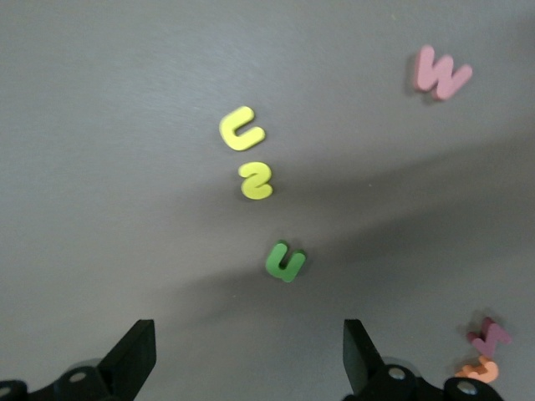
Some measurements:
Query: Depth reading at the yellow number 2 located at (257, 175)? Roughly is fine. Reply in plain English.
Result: Along the camera's viewing axis, the yellow number 2 located at (257, 175) is 21 centimeters out.
